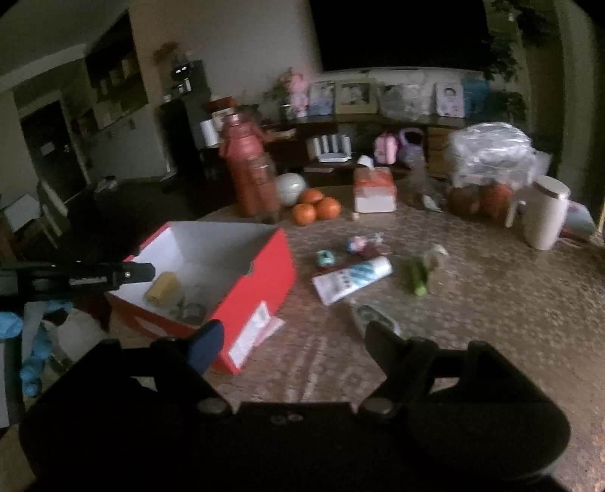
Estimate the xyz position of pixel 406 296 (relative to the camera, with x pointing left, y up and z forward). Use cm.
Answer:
(-17.1, -6.0, 41.1)

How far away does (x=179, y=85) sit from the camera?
7.433 feet

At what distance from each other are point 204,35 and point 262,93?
3.046 ft

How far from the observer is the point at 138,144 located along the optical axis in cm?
287.3

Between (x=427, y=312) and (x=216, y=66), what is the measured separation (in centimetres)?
275.6

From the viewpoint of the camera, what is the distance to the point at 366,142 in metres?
1.897

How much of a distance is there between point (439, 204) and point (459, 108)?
4.726 ft

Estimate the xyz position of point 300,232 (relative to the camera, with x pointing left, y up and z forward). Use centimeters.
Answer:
(-1.1, 5.6, 61.8)

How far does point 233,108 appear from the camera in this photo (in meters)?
2.267

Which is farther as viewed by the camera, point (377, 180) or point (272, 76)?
point (272, 76)

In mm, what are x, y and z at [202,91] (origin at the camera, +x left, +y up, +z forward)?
(914, 1630, 2299)

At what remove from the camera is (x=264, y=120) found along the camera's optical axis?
86.36 inches

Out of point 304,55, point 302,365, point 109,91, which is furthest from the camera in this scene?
point 109,91

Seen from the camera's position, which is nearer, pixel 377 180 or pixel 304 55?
pixel 377 180

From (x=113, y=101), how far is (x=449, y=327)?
4283mm

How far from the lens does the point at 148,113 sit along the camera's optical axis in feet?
8.186

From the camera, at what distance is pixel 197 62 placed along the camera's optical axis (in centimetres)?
214.3

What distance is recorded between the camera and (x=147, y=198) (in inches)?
107.18

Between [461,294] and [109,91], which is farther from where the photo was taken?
[109,91]

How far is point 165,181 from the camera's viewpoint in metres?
2.888

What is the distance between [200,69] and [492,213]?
2786mm

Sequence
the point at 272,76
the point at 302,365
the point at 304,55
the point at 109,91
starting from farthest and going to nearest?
the point at 109,91 → the point at 272,76 → the point at 304,55 → the point at 302,365

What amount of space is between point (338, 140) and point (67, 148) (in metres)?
4.964
